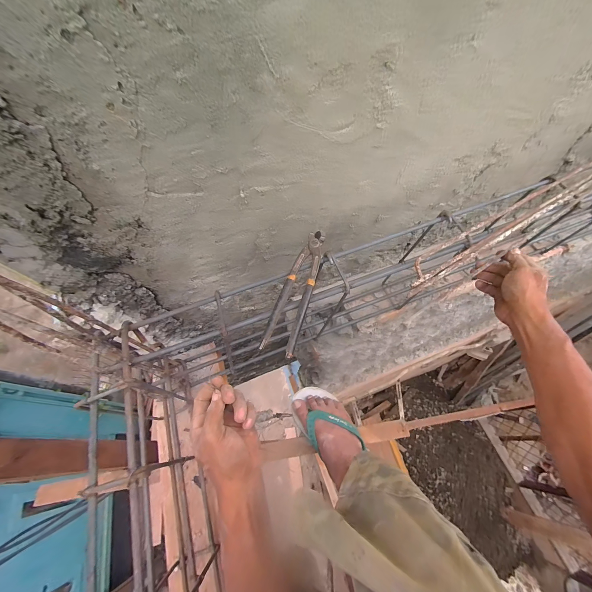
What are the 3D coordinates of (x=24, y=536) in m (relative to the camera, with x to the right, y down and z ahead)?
(-1.676, 1.483, 1.611)

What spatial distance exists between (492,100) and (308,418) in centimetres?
65.7

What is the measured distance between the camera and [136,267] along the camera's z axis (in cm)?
42.5

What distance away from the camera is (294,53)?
26.7 centimetres

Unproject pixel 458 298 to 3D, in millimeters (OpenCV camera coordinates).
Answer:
(439, 6, 706)

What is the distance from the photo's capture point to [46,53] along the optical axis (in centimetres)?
20.5

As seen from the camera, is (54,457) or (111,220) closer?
(111,220)

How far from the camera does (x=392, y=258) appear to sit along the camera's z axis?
2.283ft

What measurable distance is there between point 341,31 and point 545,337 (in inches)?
17.25

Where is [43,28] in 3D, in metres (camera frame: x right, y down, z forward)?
(-0.191, -0.202, 0.197)

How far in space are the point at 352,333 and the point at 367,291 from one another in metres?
0.116

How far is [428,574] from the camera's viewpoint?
172 mm

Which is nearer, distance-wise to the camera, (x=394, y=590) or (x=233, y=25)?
(x=394, y=590)

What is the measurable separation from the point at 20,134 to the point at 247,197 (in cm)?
23.5

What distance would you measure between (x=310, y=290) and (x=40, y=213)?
1.114ft

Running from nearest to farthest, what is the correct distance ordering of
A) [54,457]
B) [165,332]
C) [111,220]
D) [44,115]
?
[44,115] → [111,220] → [54,457] → [165,332]

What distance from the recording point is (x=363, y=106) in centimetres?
34.2

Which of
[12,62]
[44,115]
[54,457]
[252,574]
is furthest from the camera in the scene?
[54,457]

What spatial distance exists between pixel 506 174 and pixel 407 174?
302mm

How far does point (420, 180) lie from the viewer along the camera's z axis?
1.634 ft

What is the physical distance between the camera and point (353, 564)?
0.183m

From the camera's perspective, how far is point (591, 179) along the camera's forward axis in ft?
1.483

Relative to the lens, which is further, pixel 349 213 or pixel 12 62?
pixel 349 213
